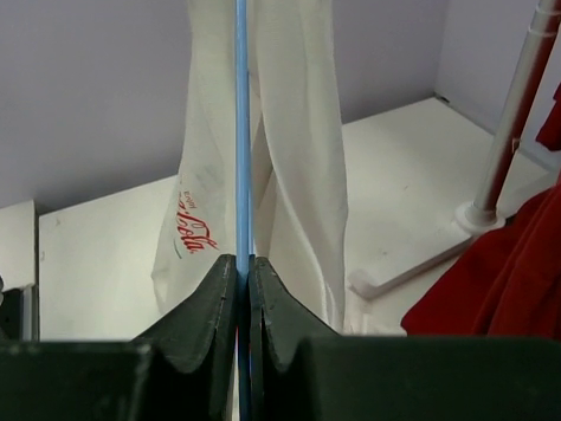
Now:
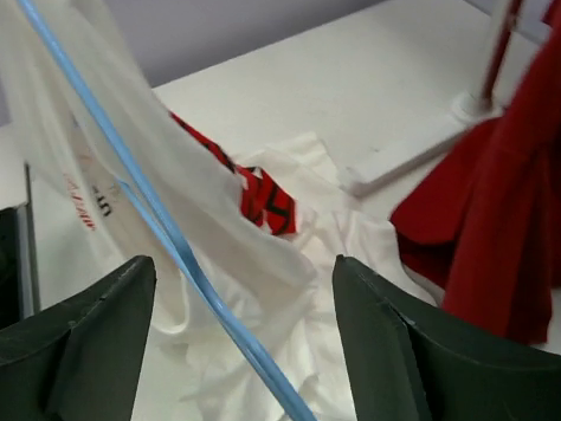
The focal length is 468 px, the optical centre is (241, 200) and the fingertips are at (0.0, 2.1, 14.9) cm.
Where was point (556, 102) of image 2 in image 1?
out of view
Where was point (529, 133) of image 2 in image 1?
[550, 259]
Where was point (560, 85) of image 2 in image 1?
out of view
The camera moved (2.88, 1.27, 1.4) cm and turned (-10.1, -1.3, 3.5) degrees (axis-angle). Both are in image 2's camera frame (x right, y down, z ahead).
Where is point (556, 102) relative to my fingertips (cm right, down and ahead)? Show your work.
Same point in image 1: out of view, so can't triangulate
Depth ≈ 23.2 cm
Right of the camera ≈ 15.8 cm
Down from the camera ≈ -4.9 cm
From the fingertips = (right, down, depth) - fingertips = (15.8, -4.9, 23.2) - (0.0, 2.1, 14.9) = (15.8, -7.0, 8.3) cm
Is that point where the fingertips would close? no
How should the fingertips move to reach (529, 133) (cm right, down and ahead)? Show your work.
Same point in image 1: (550, 259)
Lens distortion: small
Corrected for the turn = (550, 259) rotated by (10.1, 1.3, -3.5) degrees = (565, 157)
Shift in x = 565 - 529 = 36 px
Pixels from centre = 565 - 241 = 324 px
Depth = (focal length × move right - pixels from centre × move ahead) / shift = (468 × 2.88 - 324 × 1.4) / 36 = (1347.84 - 453.6) / 36 = 894.24 / 36 = 24.8 cm
Right of the camera ≈ 15.4 cm
Down from the camera ≈ -3.6 cm
From the fingertips = (right, down, depth) - fingertips = (15.4, -3.6, 24.8) - (0.0, 2.1, 14.9) = (15.4, -5.7, 9.9) cm
Is that point where the fingertips would close? no
